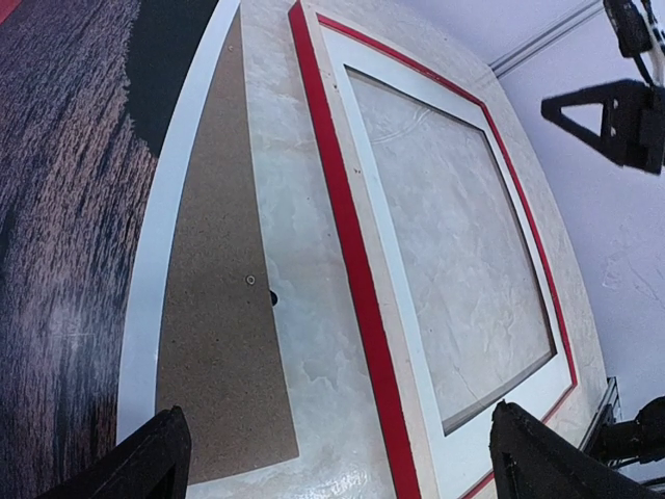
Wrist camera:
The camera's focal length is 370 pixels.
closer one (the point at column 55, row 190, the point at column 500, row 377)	the point at column 55, row 190
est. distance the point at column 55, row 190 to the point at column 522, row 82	88 centimeters
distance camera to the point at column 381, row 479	19 centimeters
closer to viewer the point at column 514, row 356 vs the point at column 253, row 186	the point at column 253, row 186
